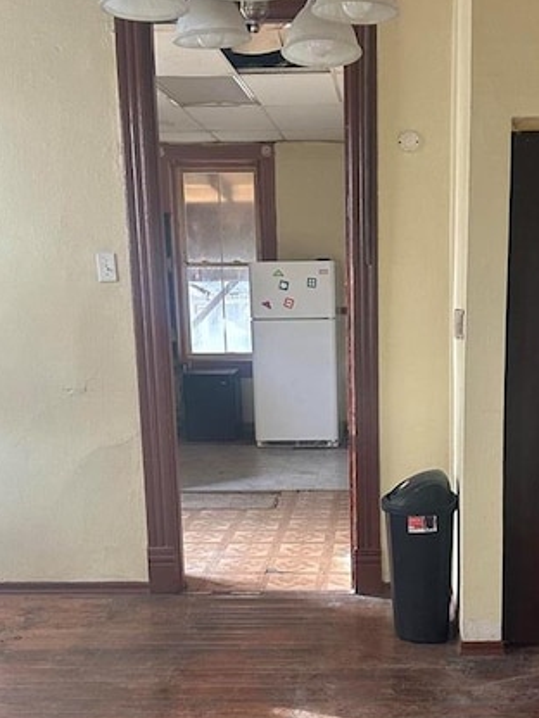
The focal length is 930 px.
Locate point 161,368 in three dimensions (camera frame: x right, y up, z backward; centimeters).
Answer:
(-47, -5, -416)

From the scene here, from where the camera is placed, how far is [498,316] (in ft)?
10.7

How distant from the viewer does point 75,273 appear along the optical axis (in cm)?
417

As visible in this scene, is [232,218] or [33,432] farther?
[232,218]

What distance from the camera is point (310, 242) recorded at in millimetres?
8213

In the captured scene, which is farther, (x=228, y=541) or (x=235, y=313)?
(x=235, y=313)

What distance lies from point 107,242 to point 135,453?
2.99 feet

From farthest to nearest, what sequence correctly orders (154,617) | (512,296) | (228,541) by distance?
(228,541), (154,617), (512,296)

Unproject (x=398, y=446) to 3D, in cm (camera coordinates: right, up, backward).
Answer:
(56, -38, -402)

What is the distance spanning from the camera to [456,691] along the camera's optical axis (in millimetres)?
3047

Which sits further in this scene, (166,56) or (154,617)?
(166,56)

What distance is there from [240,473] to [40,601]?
109 inches

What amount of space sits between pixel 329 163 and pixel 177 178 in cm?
133

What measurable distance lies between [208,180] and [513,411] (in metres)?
5.64

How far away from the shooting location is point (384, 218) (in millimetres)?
3972

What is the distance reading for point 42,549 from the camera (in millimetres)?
4272

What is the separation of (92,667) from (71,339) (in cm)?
146

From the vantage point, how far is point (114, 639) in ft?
12.1

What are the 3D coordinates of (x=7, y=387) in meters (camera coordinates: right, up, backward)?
(-1.15, -0.14, -4.25)

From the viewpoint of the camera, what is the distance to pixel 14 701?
3168mm

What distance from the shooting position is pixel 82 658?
11.5 ft

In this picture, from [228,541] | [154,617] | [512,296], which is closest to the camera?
[512,296]

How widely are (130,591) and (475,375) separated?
193 cm
